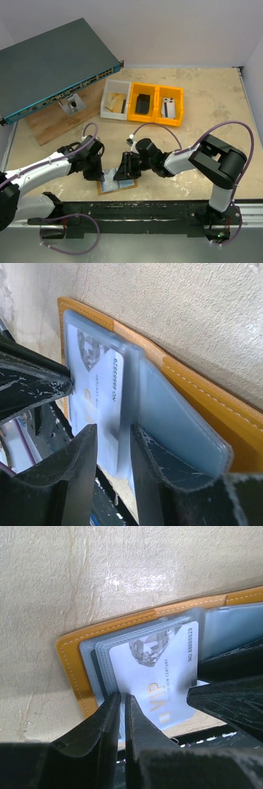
In order to align with the card holder located at (242,424), should the arm translate left or right? Right
How much distance separates the camera from the card holder located at (242,424)? 8.9cm
